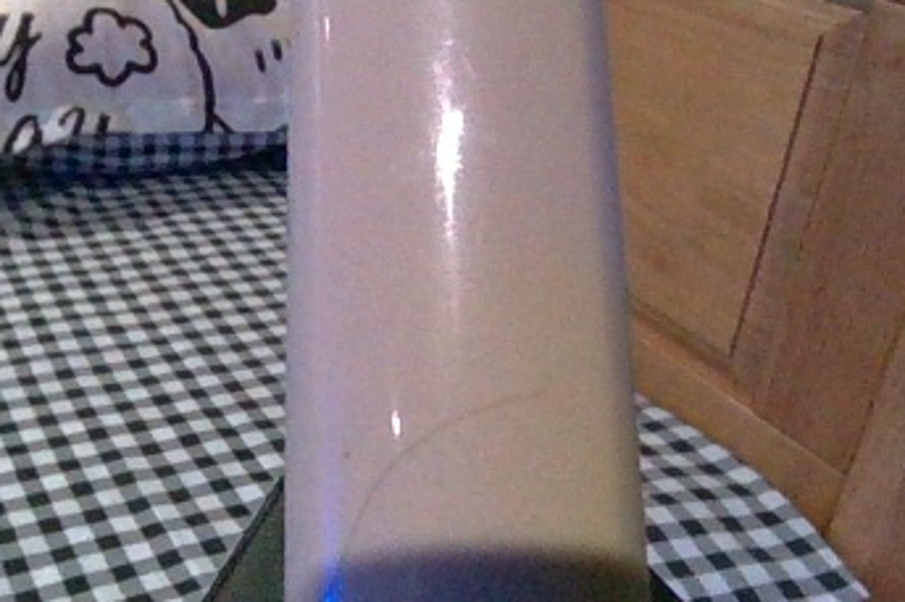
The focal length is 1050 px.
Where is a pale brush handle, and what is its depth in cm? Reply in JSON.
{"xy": [453, 135], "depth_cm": 7.5}
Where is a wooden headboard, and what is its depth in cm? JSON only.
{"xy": [801, 56], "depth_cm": 53.5}
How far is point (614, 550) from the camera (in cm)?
6.8
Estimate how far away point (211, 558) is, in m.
0.476
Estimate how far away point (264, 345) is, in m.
0.652
